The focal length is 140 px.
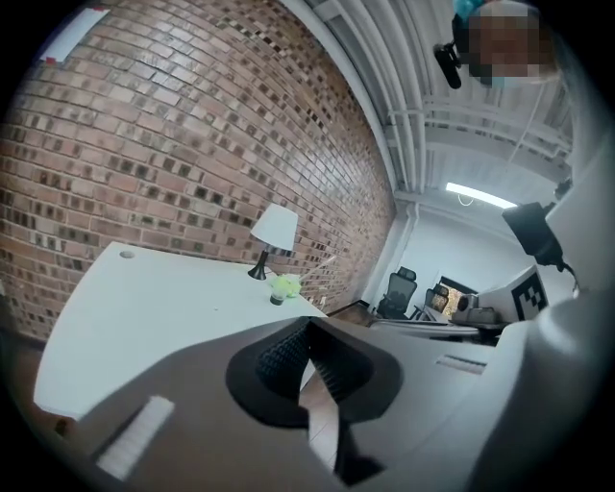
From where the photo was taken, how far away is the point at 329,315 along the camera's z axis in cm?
204.0

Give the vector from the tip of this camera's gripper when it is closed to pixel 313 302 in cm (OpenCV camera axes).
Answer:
(7.3, 58.3, 144.2)

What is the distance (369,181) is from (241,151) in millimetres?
1490

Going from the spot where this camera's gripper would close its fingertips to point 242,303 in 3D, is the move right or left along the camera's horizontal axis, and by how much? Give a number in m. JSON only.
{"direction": "left", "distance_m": 0.221}

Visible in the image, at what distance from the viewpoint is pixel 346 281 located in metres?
2.04

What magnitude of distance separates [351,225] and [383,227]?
4.866ft

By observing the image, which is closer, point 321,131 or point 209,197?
point 209,197

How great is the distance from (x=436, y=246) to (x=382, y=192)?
176.2 centimetres

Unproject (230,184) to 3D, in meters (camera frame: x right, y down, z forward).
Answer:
(-0.350, -0.282, 0.593)

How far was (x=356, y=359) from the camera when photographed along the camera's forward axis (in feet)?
0.19

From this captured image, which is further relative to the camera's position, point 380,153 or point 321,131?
point 380,153

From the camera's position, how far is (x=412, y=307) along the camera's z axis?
96.47 inches

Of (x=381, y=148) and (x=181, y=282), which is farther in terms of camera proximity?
(x=381, y=148)

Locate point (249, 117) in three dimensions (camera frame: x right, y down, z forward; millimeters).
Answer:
(-267, -597, 522)

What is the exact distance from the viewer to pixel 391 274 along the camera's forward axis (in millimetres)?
2154

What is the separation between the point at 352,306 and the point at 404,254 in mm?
1563

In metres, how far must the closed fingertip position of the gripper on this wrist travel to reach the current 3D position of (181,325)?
0.34

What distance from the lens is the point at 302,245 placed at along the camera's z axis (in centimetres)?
109.8

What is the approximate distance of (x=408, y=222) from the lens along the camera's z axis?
9.062 feet

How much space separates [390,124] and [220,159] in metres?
2.18

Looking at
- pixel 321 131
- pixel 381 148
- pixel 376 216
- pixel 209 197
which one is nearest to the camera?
pixel 209 197

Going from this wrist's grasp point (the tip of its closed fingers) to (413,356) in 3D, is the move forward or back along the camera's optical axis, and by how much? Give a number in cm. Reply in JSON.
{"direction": "back", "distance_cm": 6.6}

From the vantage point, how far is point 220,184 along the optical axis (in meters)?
0.56

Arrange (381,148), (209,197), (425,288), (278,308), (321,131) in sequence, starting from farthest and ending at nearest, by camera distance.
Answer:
1. (425,288)
2. (381,148)
3. (321,131)
4. (209,197)
5. (278,308)

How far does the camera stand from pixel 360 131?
1.14 meters

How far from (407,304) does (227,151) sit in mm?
2824

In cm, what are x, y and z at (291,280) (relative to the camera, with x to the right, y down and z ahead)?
(-6.9, 16.3, 66.5)
